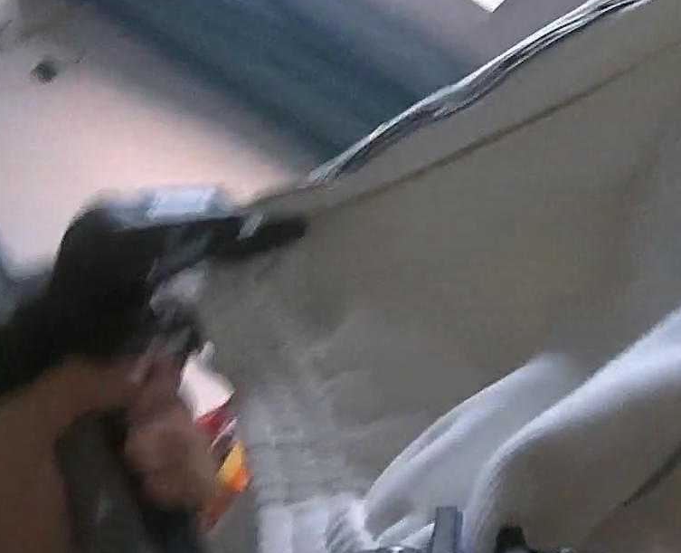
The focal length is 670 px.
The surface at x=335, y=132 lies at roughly 2.33 m from the camera.
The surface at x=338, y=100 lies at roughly 2.25 m from the camera.
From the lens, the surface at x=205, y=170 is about 2.26 m away.
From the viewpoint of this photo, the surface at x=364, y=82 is 2.18 m away.
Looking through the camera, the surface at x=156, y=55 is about 2.46 m away.
